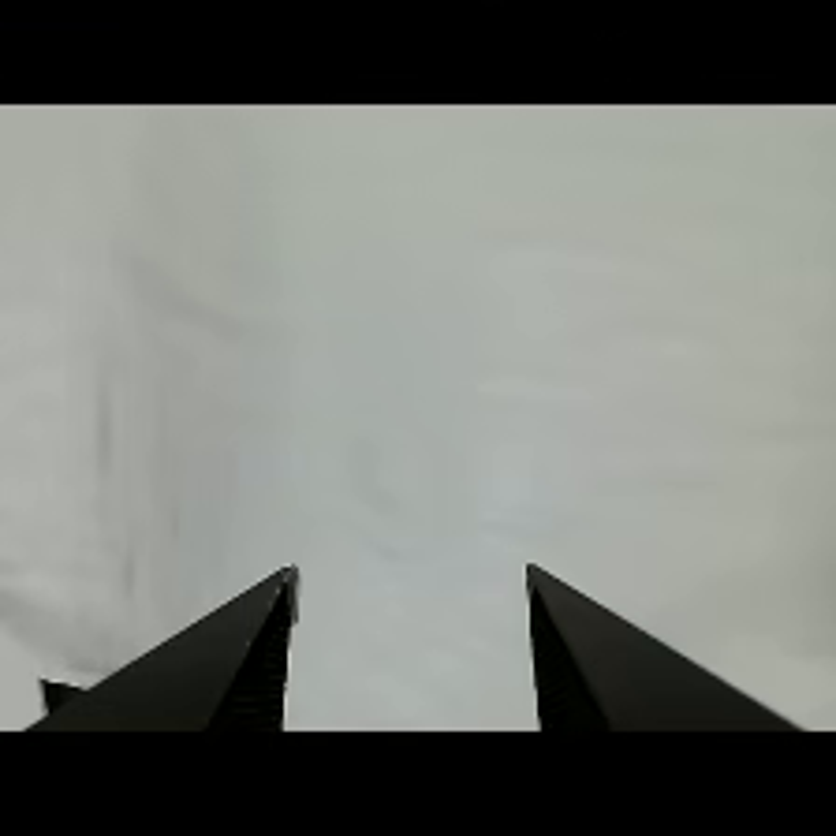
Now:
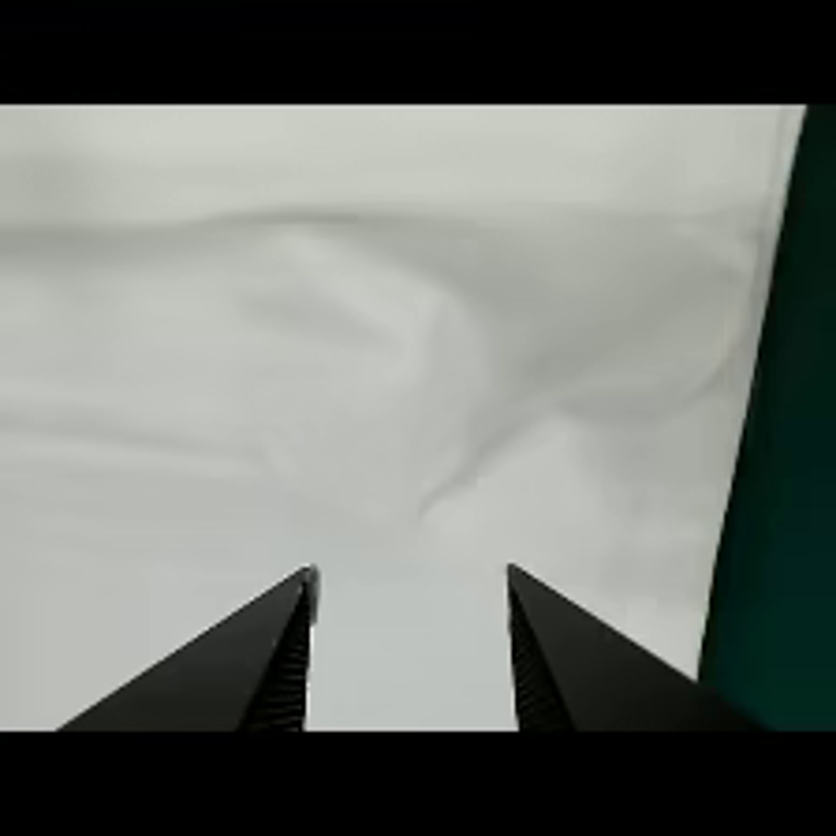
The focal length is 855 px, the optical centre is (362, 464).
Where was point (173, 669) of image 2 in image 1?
on the gripper
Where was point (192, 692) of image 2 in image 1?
on the gripper
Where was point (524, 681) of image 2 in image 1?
on the gripper
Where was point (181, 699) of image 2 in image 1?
on the gripper
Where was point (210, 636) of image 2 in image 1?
on the gripper
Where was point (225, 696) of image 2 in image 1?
on the gripper
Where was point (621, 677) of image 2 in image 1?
on the gripper
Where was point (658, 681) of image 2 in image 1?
on the gripper
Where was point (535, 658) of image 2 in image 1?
on the gripper
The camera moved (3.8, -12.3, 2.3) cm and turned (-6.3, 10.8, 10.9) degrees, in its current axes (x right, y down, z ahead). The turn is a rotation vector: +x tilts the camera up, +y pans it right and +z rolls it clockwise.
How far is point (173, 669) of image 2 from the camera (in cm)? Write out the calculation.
In image 1: it moves with the camera, so can't triangulate
Depth ≈ 12.1 cm
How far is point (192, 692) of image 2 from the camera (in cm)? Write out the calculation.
In image 1: it moves with the camera, so can't triangulate
Depth ≈ 11.3 cm
